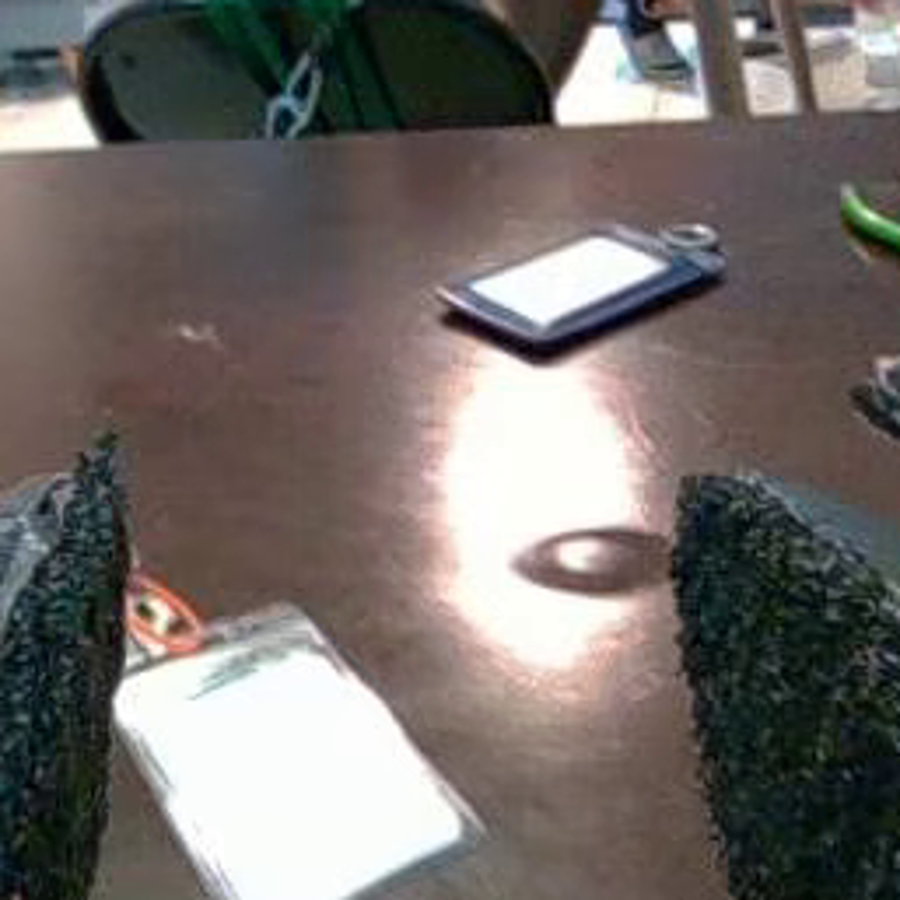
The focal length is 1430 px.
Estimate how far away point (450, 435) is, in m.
0.498
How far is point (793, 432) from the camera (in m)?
0.465
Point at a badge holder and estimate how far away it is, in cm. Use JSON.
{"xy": [292, 772], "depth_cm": 35.5}
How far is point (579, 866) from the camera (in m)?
0.315
